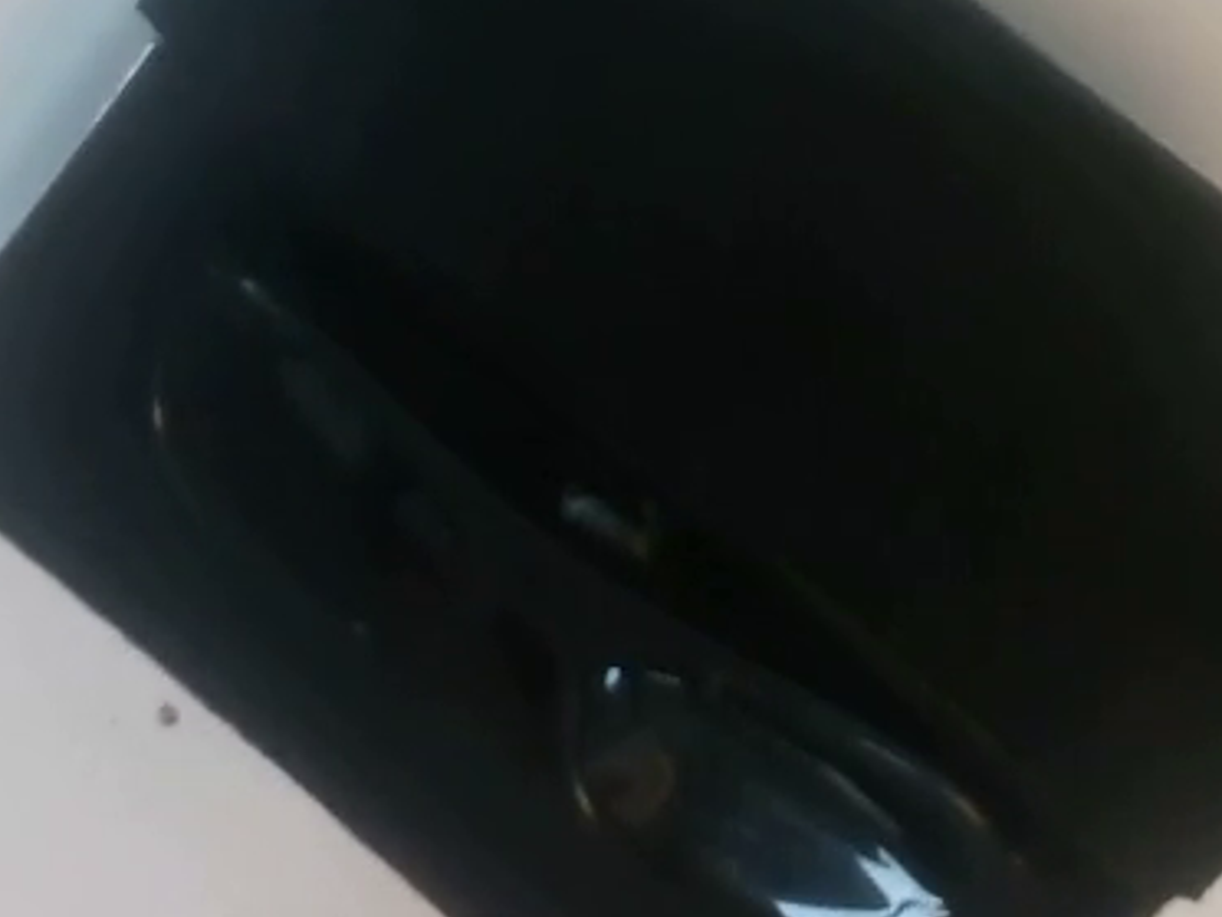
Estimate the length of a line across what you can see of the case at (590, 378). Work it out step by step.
True size: about 17.4 cm
Endpoints: (154, 37), (1220, 872)
Size in the image = sqrt((1220 - 154)^2 + (872 - 37)^2) = 1354 px
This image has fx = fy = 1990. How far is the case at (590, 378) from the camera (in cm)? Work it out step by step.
Distance = focal length * true size / size in the image = 1990 * 17.4 / 1354 = 25.6 cm
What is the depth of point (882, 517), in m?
0.246
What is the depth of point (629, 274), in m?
0.254
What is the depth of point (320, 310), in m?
0.264
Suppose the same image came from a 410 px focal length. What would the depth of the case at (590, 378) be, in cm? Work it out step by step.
Distance = focal length * true size / size in the image = 410 * 17.4 / 1354 = 5.3 cm
